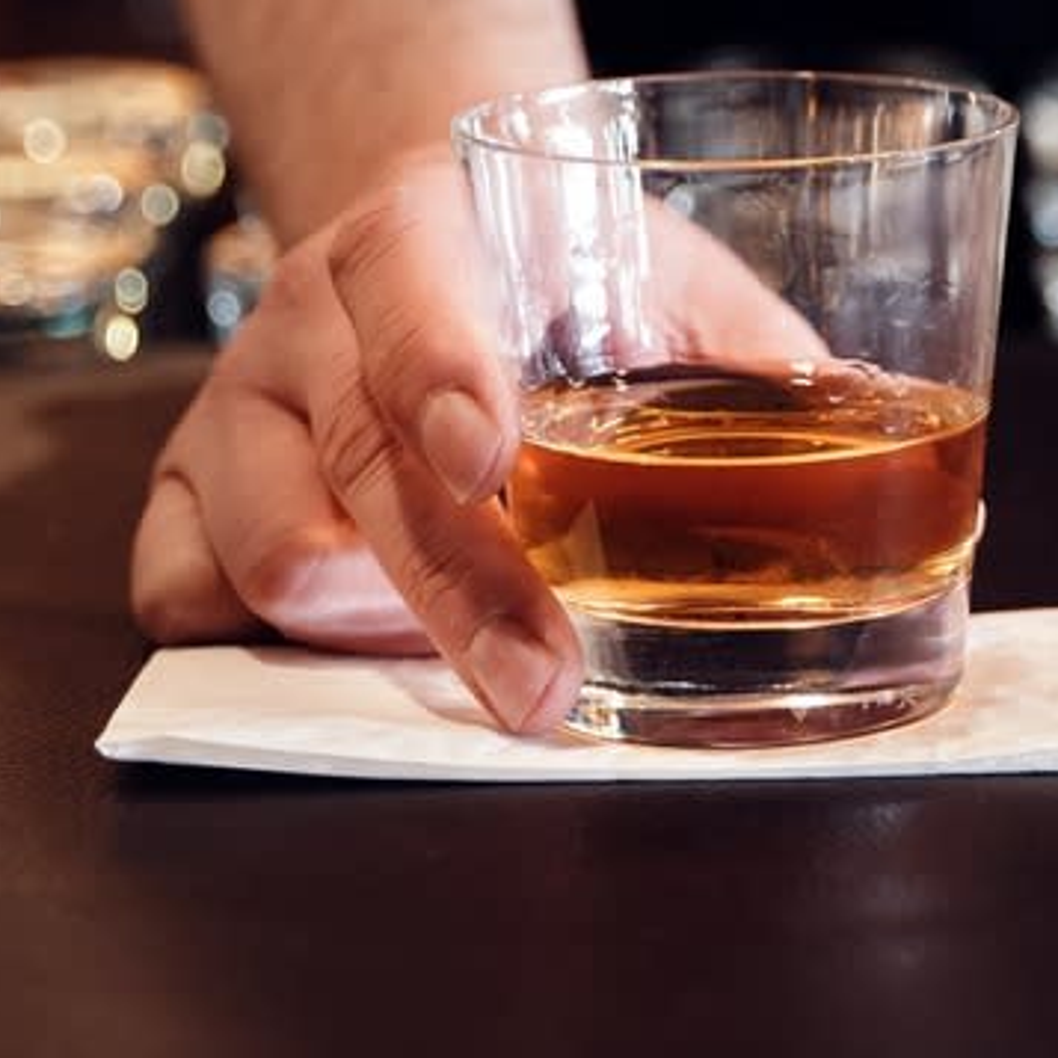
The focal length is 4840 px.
- how long the whiskey glass at column 751, row 386 in real life
[mm] Tell me briefly.
- around 99 mm
- Could a parallel gripper set to 53 mm close around the whiskey glass at column 751, row 386? Reply YES or NO.
- NO.
- Could you estimate how far the whiskey glass at column 751, row 386 is from the camera (mm)? Tell me briefly.
- It's roughly 721 mm from the lens.
- Work out how far the white paper napkin is from the camera's viewpoint. [mm] Tell me briefly.
- Close to 711 mm.
